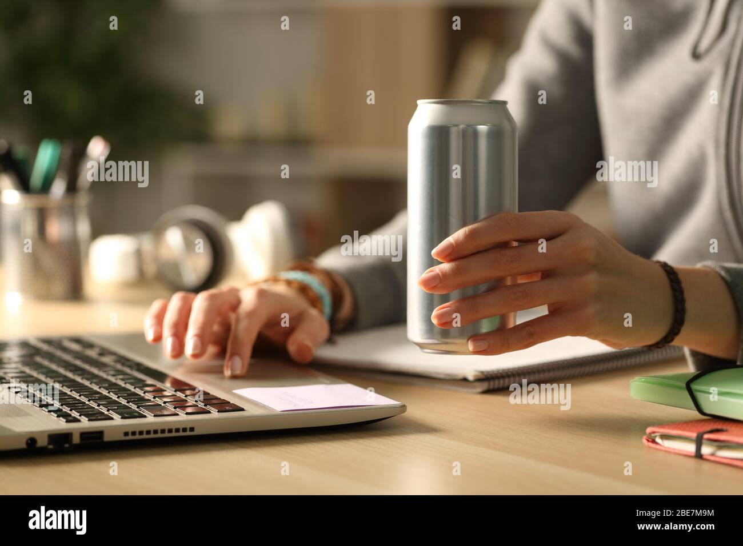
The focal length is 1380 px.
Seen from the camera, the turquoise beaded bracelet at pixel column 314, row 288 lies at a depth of 101.4 centimetres.
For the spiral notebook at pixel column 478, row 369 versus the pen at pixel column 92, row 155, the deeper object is the pen.
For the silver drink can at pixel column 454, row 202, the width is 6.0 centimetres.
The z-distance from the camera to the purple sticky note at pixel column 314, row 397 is 82.2 centimetres.
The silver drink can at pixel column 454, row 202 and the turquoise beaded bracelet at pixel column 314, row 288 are 26.3 centimetres apart.
